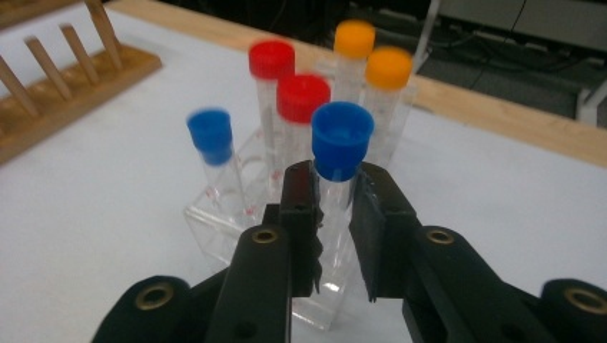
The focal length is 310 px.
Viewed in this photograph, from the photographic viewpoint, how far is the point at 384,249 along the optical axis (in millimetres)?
74

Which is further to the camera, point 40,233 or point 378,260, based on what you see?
point 40,233

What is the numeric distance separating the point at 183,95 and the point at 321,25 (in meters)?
1.472

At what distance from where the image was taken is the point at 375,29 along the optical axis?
1.832 m

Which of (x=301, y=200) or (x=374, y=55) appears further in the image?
(x=374, y=55)

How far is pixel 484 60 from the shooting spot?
1.630 metres

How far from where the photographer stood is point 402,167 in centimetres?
26.2

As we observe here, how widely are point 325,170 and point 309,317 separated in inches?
5.06

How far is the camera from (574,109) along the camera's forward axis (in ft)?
4.479

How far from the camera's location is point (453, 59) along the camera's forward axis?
1637 millimetres

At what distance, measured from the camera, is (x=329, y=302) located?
0.163 m

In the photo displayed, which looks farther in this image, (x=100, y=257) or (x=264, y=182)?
(x=100, y=257)

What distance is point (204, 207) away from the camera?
14.8 centimetres

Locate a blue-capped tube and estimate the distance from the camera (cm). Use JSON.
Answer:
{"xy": [342, 143], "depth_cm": 7.1}

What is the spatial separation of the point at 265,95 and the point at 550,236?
0.224 meters

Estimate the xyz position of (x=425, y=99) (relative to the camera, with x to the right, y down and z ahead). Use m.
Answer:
(0.144, -0.084, 0.364)

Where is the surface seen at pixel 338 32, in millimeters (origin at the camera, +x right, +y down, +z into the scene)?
(19, -74, 166)

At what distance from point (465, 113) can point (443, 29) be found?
177.0cm
